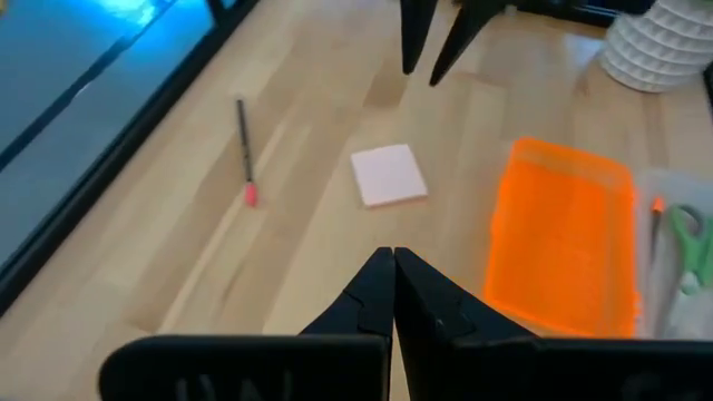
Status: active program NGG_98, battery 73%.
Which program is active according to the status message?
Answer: The active program is NGG_98.
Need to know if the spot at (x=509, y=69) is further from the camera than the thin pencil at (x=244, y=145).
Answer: yes
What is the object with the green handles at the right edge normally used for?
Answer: Scissors are normally used for cutting things such as paper.
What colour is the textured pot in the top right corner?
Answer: White
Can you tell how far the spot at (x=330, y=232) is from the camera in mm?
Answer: 398
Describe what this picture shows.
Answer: A black gripper is over a light wooden table that holds a pale square pad, a thin dark stick with a reddish end, an orange lid or tray, a pair of scissors and a white textured pot.
